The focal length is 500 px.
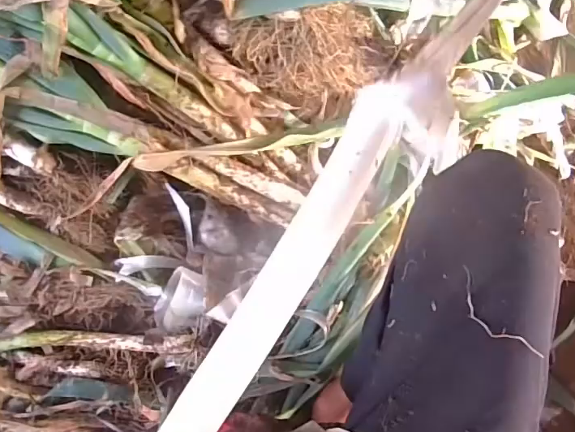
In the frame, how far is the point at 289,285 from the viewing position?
0.758 feet

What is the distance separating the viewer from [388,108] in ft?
0.80

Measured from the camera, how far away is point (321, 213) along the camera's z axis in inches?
9.20

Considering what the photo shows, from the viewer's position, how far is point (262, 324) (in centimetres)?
22.8

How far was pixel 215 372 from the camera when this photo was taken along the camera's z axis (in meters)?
0.22

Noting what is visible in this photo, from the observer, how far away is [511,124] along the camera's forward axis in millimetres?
638

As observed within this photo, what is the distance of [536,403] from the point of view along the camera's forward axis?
0.36 m

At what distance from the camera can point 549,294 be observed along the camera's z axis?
14.83 inches
